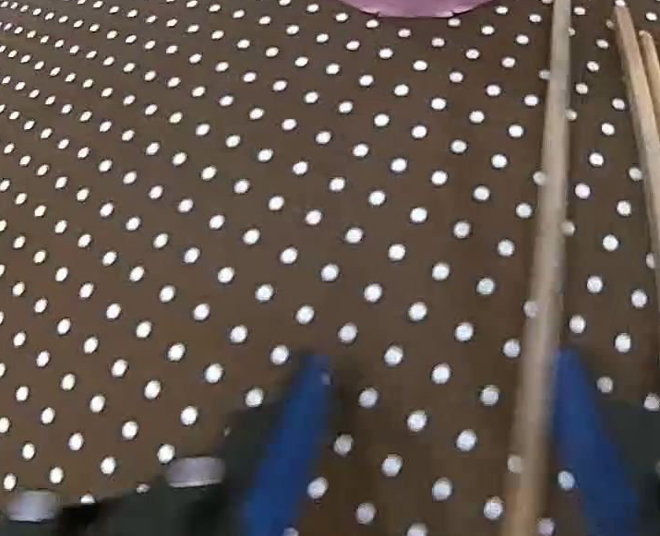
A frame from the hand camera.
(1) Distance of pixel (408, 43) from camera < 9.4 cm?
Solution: No
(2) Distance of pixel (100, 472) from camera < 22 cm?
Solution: Yes
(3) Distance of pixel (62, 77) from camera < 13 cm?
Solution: No
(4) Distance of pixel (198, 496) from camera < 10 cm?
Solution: Yes
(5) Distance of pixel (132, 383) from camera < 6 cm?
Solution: No
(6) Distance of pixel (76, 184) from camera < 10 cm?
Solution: No
